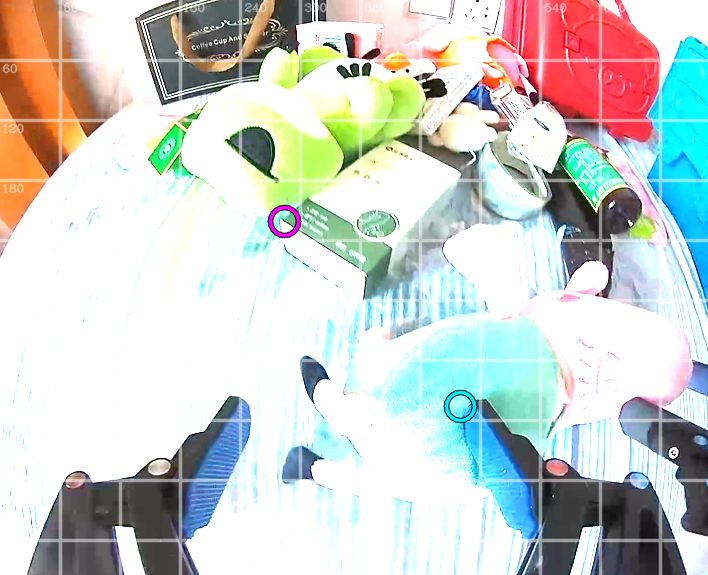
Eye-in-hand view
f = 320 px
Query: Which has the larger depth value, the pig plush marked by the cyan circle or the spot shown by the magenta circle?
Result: the spot shown by the magenta circle
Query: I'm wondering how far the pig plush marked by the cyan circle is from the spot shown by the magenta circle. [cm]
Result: around 15.9 cm
